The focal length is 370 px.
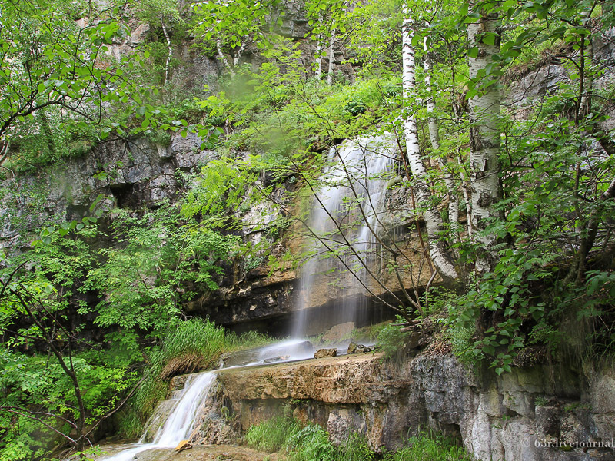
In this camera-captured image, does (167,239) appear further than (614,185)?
Yes

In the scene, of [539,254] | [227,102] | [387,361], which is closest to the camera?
[539,254]

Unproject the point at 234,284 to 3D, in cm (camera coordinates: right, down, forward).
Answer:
(-204, 152, 1034)

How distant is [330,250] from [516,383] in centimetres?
238

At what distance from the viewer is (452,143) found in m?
4.15

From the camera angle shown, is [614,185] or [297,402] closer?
[614,185]

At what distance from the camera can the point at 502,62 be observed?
7.76ft

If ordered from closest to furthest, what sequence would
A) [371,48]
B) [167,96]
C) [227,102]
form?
[227,102] → [371,48] → [167,96]

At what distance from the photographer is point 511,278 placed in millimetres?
2526

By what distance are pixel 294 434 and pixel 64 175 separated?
40.2 ft

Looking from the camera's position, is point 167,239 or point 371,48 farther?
point 167,239

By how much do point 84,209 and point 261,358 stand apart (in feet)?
29.1

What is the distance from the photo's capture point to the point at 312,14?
4563mm

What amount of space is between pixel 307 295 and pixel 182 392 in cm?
344

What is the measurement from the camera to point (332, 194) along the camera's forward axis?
9060 mm

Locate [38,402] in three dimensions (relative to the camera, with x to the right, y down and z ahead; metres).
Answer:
(-4.86, 3.11, 6.62)

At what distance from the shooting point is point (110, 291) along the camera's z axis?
9.41 m

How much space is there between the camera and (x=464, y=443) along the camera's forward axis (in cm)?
382

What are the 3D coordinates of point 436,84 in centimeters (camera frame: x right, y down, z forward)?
(157, -179, 453)

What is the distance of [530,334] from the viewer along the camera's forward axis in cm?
323

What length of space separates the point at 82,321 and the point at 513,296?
1247cm

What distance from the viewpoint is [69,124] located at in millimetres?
2723

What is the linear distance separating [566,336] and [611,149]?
1.62 meters
